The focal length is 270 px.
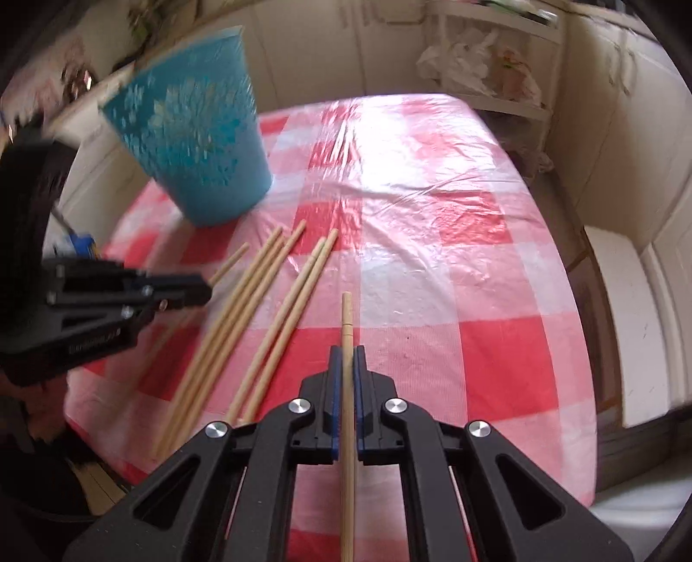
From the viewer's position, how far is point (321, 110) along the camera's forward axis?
32.7 centimetres

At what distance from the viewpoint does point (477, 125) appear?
25.3 centimetres

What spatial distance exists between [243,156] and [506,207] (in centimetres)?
21.8

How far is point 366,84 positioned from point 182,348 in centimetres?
102.6

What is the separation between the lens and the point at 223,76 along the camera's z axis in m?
0.127

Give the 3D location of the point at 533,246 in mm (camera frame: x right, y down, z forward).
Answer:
(133, -31, 155)

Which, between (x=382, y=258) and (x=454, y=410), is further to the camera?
(x=382, y=258)

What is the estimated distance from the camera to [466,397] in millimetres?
116

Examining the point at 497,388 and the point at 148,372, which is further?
the point at 148,372

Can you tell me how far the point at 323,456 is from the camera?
6.3 cm

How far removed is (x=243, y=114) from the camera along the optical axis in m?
0.164

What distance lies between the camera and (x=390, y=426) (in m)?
0.071

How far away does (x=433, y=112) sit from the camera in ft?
0.919

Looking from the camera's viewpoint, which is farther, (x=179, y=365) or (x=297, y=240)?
(x=297, y=240)

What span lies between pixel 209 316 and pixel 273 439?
136 millimetres

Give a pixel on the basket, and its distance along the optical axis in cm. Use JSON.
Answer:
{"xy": [194, 142], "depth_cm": 14.8}

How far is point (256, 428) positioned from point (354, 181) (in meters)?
0.207

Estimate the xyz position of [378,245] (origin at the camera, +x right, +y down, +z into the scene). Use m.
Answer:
(0.021, -0.030, 0.178)
